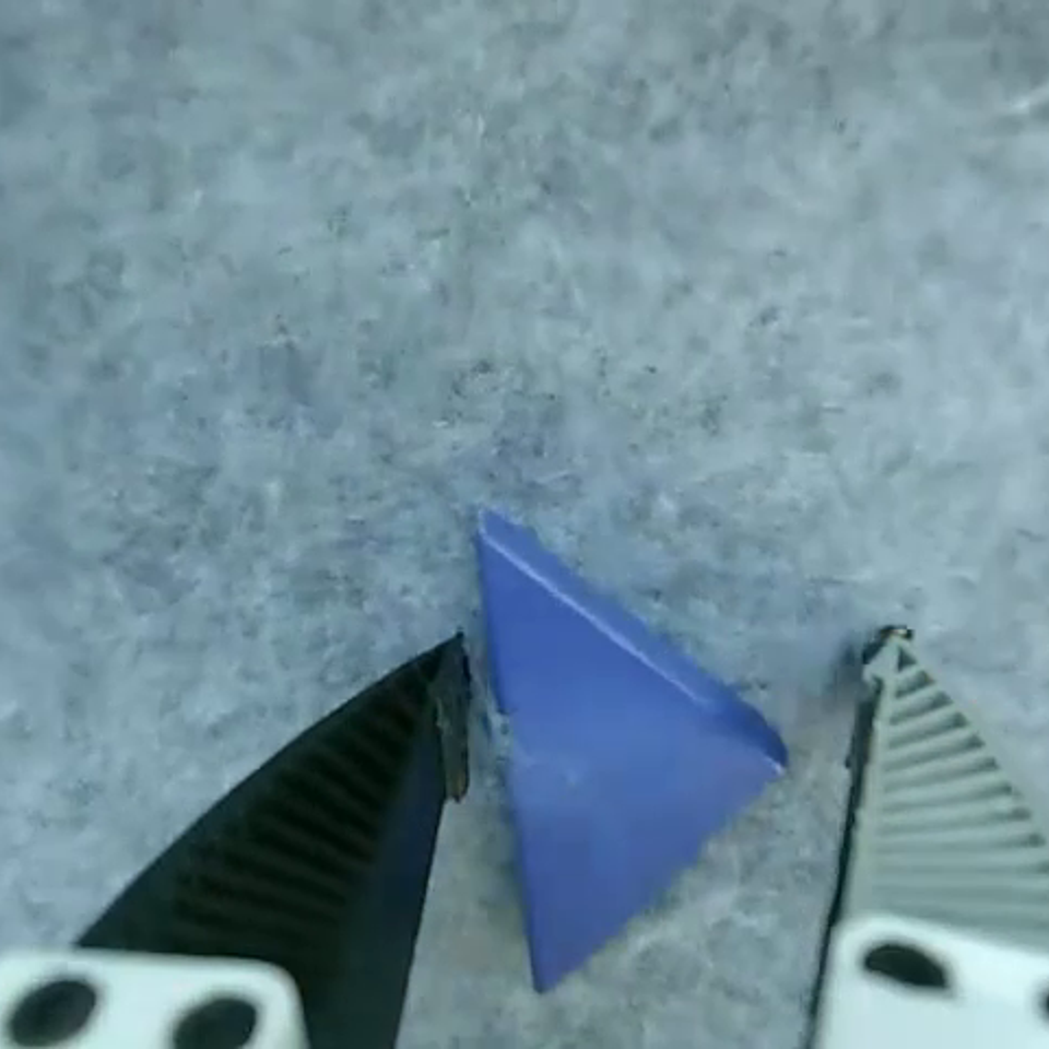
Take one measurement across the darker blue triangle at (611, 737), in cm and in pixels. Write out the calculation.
Actual size ≈ 3.1 cm
Edges: (508, 752), (762, 717)
Size in pixels = √((762 - 508)² + (752 - 717)²) = 256 px
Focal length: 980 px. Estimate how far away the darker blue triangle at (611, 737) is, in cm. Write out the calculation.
Distance = focal length · actual size / size in pixels = 980 · 3.1 / 256 = 11.9 cm
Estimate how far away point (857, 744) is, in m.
0.100
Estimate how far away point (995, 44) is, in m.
0.099
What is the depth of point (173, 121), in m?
0.103
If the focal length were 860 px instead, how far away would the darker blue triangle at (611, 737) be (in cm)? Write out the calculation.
Distance = focal length · actual size / size in pixels = 860 · 3.1 / 256 = 10.4 cm
